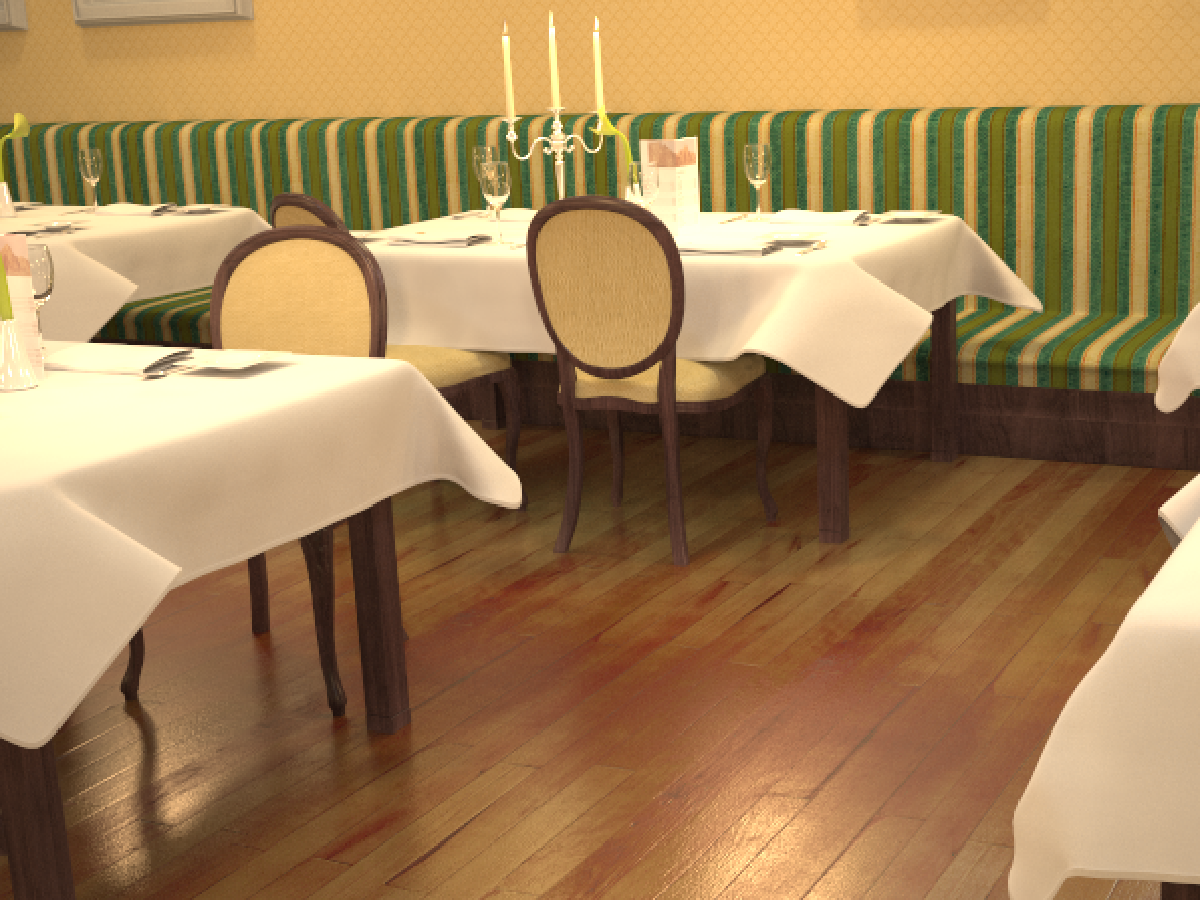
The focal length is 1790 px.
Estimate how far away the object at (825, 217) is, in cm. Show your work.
Opposite edges: (765, 219), (873, 218)
Physical size: about 32.5 cm
Size in the image = sqrt((873 - 765)^2 + (219 - 218)^2) = 108 px
Distance = focal length * physical size / size in the image = 1790 * 32.5 / 108 = 538.7 cm
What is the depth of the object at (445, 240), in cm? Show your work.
Opposite edges: (387, 242), (492, 238)
Physical size: about 30.9 cm
Size in the image = sqrt((492 - 387)^2 + (242 - 238)^2) = 105 px
Distance = focal length * physical size / size in the image = 1790 * 30.9 / 105 = 526.8 cm
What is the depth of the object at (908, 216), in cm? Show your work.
Opposite edges: (874, 217), (941, 216)
Physical size: about 19.8 cm
Size in the image = sqrt((941 - 874)^2 + (217 - 216)^2) = 67 px
Distance = focal length * physical size / size in the image = 1790 * 19.8 / 67 = 529.0 cm
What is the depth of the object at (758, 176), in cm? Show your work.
Opposite edges: (759, 143), (759, 217)
Physical size: about 22.8 cm
Size in the image = 217 - 143 = 74 px
Distance = focal length * physical size / size in the image = 1790 * 22.8 / 74 = 551.5 cm
